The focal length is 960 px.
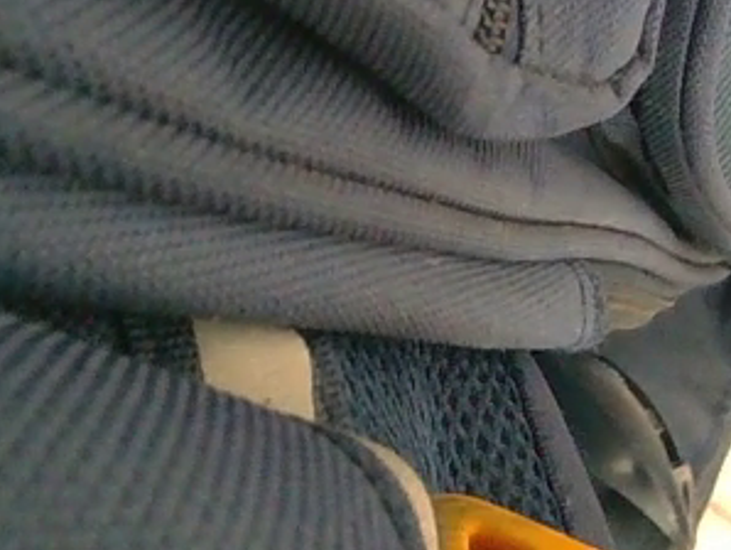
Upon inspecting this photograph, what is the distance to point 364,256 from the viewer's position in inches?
3.94

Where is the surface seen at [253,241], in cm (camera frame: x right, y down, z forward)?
(-1.0, -0.3, 8.8)

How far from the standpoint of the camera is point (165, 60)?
74 mm

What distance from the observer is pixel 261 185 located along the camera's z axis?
8.5cm

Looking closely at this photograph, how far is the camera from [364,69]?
0.305ft

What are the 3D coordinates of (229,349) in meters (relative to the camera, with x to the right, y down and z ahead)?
(-0.012, 0.007, 0.090)

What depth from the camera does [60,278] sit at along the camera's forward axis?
7.4 centimetres

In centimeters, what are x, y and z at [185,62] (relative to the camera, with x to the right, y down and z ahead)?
(-1.4, -1.7, 7.5)

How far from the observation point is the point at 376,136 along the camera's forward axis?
0.096 m

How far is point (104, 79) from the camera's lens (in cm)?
7.0

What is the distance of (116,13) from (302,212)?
2.7 cm

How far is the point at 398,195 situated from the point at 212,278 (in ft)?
0.086

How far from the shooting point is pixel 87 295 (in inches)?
3.01

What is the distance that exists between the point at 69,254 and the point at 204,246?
1.3 cm

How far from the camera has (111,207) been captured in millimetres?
76
